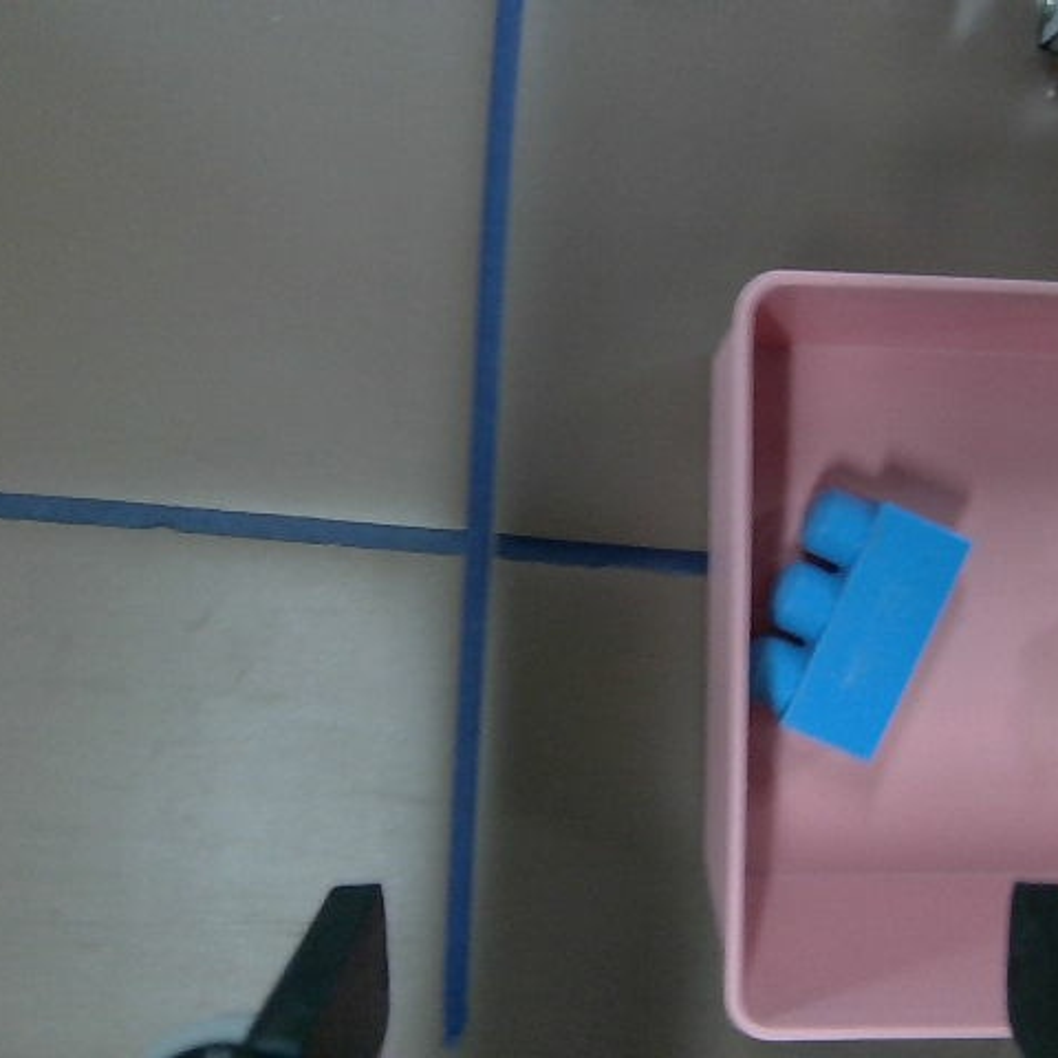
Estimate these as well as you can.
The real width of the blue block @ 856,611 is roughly 6 centimeters.
